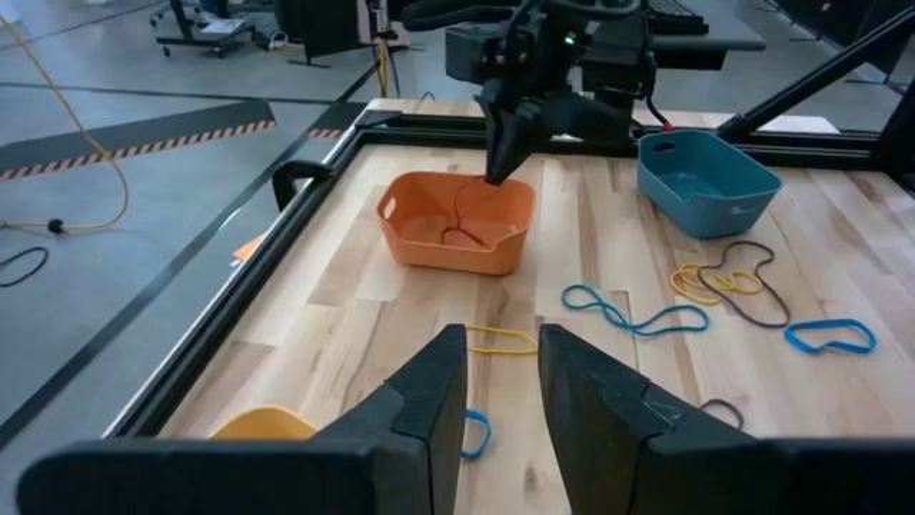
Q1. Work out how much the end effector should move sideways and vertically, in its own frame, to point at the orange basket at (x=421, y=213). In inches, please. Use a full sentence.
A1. To line the gripper up with the orange basket at (x=421, y=213) in its own frame, it should move 2.3 inches to the left and 3.0 inches down.

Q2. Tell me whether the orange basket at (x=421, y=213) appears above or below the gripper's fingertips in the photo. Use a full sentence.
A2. The orange basket at (x=421, y=213) appears above the gripper's fingertips in the photo.

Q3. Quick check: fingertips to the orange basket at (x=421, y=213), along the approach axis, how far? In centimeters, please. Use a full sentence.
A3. The forward offset of the orange basket at (x=421, y=213) from the gripper's fingertips along the approach axis is 42.6 centimeters.

